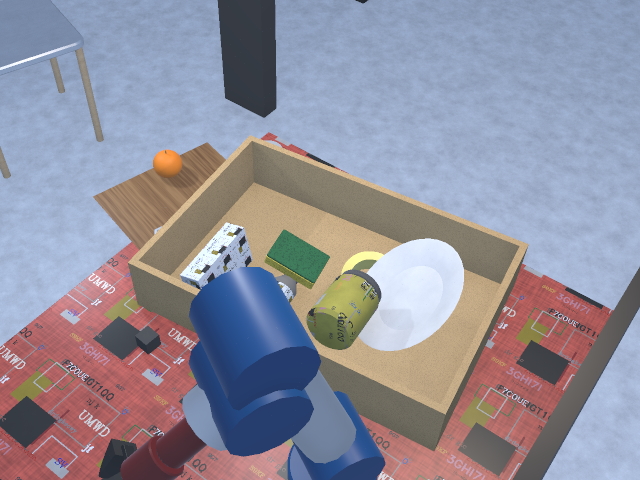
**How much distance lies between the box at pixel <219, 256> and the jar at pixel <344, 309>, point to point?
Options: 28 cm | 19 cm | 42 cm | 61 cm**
28 cm

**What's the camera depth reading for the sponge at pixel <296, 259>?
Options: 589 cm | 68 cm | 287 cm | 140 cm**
140 cm

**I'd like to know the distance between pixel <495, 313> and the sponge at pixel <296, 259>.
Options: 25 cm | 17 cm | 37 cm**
37 cm

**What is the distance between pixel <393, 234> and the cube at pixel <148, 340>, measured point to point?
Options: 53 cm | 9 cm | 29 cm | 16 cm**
53 cm

